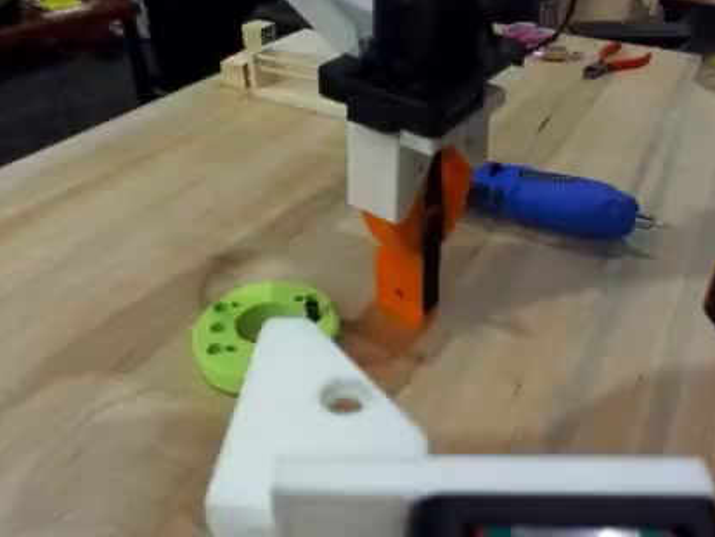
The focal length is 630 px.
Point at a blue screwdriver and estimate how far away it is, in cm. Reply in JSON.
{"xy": [563, 205], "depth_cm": 48.6}
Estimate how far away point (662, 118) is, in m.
0.703
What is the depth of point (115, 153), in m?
0.624
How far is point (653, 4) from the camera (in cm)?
161.0
